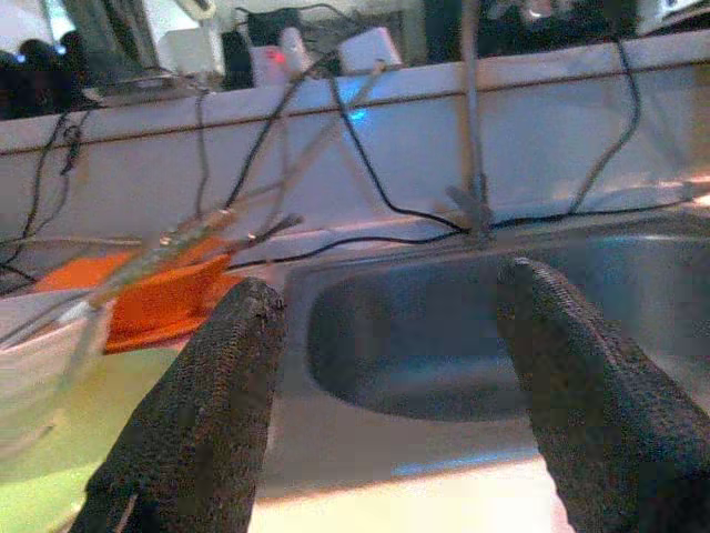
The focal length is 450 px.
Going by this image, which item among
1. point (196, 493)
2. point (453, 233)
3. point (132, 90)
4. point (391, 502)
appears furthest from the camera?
point (453, 233)

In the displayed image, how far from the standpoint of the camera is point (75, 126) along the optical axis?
55.7 centimetres

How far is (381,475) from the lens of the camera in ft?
0.652

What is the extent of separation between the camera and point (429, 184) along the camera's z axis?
2.030 ft

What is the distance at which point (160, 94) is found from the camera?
543 mm

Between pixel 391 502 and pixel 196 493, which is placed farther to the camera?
pixel 391 502

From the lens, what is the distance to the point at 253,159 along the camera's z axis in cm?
58.4

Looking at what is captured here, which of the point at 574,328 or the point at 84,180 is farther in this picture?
the point at 84,180

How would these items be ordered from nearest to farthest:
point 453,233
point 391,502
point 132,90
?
1. point 391,502
2. point 132,90
3. point 453,233

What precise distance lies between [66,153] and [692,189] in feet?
2.875

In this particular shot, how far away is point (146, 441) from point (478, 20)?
1.959 ft

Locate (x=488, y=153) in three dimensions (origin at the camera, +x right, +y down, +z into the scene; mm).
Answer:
(185, -164, 626)

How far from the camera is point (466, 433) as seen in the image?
0.219m

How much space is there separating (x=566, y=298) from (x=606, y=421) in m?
0.024

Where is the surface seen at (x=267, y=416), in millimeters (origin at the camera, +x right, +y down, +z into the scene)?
(-18, 30, 91)

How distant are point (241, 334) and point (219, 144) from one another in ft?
1.824

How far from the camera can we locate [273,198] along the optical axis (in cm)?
61.0

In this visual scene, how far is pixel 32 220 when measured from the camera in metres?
0.600

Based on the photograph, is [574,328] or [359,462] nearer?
[574,328]

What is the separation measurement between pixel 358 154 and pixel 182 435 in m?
0.568

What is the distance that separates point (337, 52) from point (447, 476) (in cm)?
52.7

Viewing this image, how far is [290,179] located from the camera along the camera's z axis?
60.3 cm

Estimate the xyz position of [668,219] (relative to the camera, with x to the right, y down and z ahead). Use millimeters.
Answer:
(408, -67, 577)
